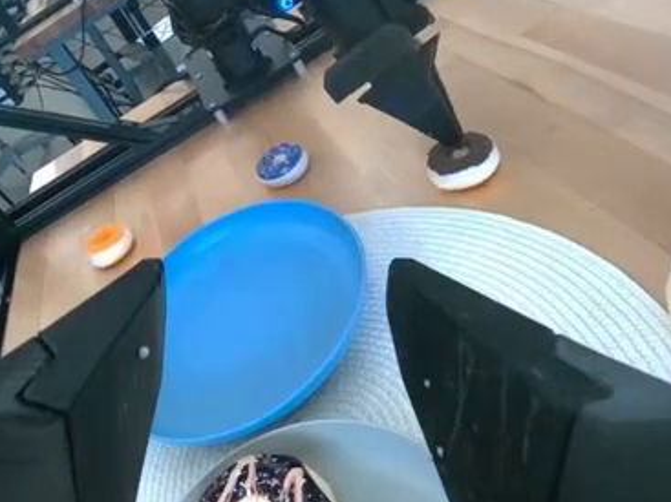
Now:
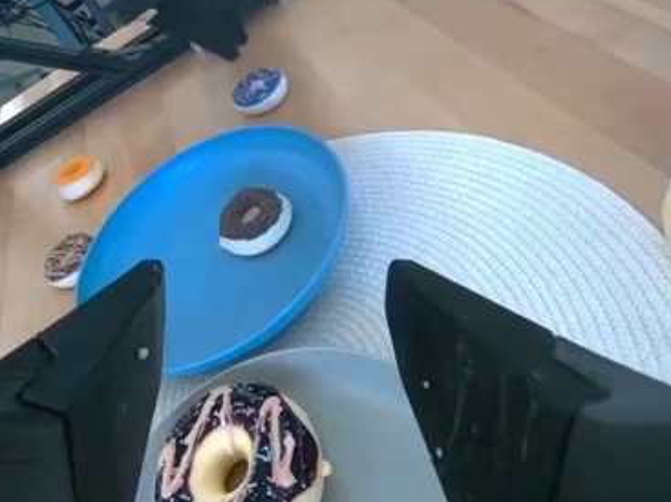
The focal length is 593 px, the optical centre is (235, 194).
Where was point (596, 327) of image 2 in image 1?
hidden
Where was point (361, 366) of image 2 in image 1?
[382, 439]
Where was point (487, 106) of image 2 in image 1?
[499, 184]
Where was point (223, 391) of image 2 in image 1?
[249, 461]
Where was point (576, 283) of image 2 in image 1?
hidden
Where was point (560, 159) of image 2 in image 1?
[569, 238]
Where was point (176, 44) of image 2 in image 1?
[202, 116]
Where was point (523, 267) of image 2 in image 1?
hidden
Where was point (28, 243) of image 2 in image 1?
[59, 308]
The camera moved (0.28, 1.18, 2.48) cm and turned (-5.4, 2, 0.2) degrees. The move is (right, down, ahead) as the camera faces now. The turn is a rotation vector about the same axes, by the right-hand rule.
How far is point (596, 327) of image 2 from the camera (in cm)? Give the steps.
Same point in image 1: hidden, so can't triangulate
Estimated depth: about 25.9 cm
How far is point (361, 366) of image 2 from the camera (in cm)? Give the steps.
Same point in image 1: (382, 439)
Lens distortion: small
With the camera's turn undone = (382, 439) rotated by (5.4, -2, -0.2) degrees = (356, 374)
Shift in y = 374 - 366 = 8 px, too small to triangulate
Estimated depth: about 28.7 cm
